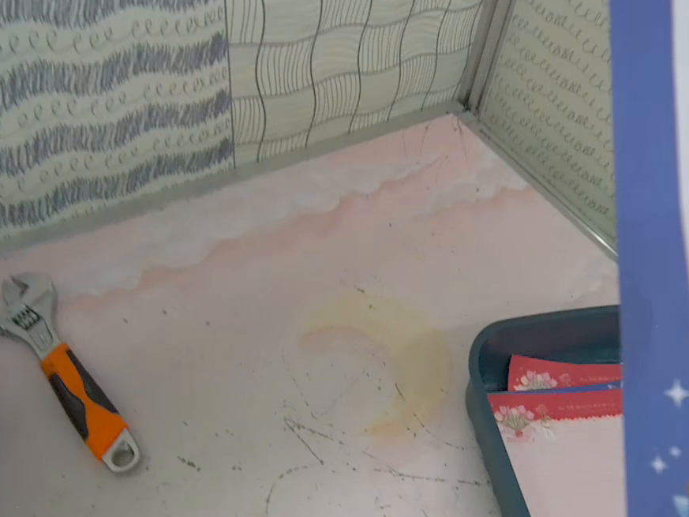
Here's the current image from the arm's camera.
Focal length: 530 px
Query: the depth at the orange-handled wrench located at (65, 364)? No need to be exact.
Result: That's 45 centimetres.
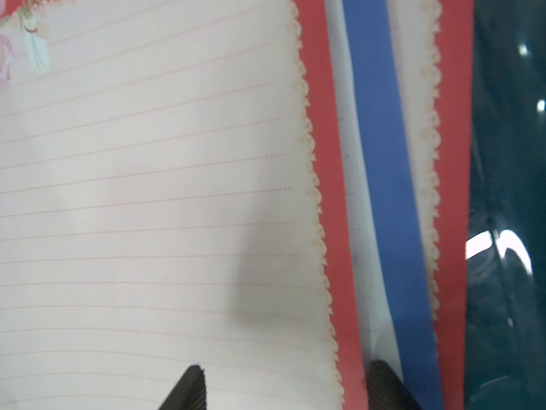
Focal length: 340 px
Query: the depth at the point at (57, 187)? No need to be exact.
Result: That's 13 centimetres.
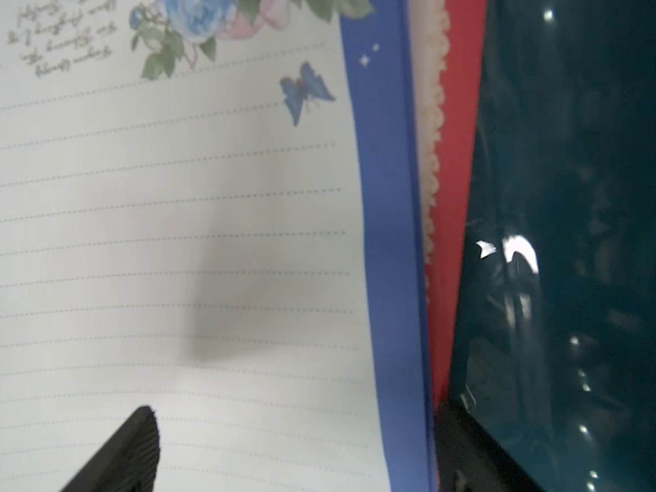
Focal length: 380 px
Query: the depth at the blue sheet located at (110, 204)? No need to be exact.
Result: That's 9 centimetres.
